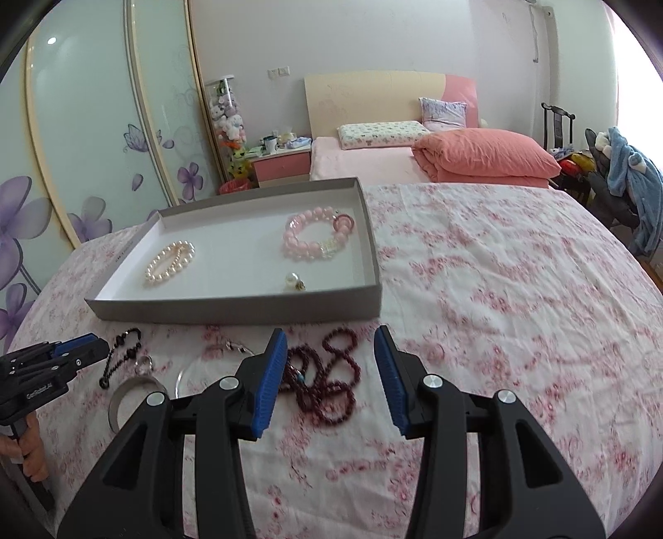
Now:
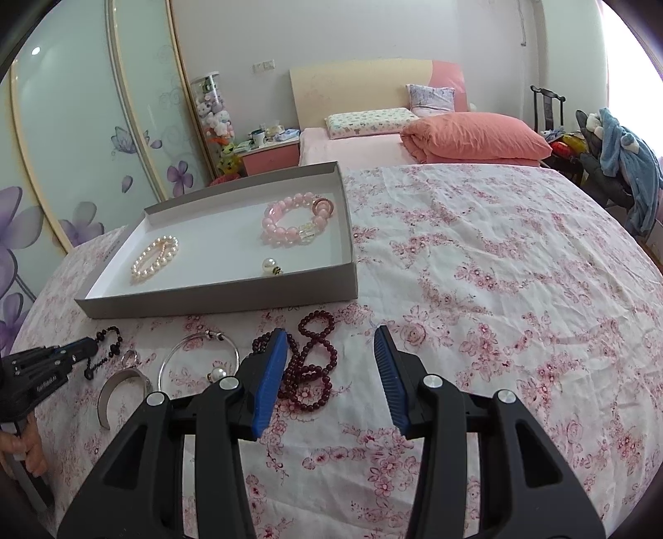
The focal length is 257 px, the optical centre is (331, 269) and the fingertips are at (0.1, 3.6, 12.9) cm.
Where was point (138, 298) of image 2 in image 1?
[152, 304]
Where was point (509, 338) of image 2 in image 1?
[520, 359]
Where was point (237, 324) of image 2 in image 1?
[259, 337]
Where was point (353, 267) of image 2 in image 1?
[379, 287]
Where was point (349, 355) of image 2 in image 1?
[371, 372]
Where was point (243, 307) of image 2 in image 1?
[265, 320]
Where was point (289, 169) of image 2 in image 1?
[306, 181]
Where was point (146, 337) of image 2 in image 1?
[162, 344]
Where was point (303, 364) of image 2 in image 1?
[328, 380]
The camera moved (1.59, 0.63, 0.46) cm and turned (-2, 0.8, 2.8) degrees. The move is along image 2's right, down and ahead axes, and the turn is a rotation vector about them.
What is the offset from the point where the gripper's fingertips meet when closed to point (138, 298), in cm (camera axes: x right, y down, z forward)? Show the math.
Match in image 1: (152, 304)
Lens distortion: too large to triangulate
Estimated depth ~ 17.6 cm
Right of the camera ~ -16.8 cm
Down from the camera ~ 2.6 cm
Offset = (right, down, depth) - fingertips = (-16.8, 2.6, 17.6) - (0.1, 3.6, 12.9) = (-16.9, -1.0, 4.7) cm
Between the fingers? no
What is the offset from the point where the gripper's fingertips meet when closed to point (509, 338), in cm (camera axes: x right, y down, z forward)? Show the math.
Match in image 1: (520, 359)
Lens distortion: too large to triangulate
Estimated depth ~ 13.6 cm
Right of the camera ~ 12.0 cm
Down from the camera ~ 4.6 cm
Offset = (right, down, depth) - fingertips = (12.0, 4.6, 13.6) - (0.1, 3.6, 12.9) = (11.9, 1.0, 0.7) cm
Between the fingers? no
